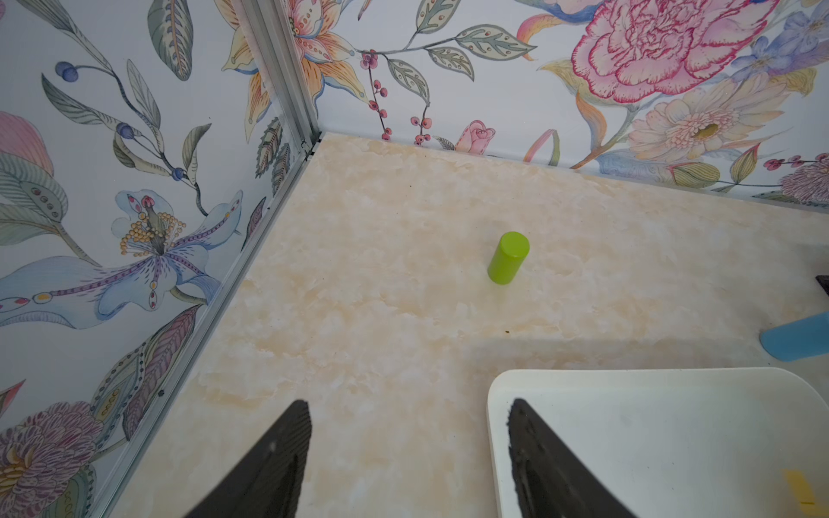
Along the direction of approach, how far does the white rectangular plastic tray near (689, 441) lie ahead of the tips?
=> 0.092 metres or so.
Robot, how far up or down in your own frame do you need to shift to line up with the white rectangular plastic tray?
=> Estimate: 0.162 metres down.
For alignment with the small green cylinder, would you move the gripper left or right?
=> Right for the small green cylinder.
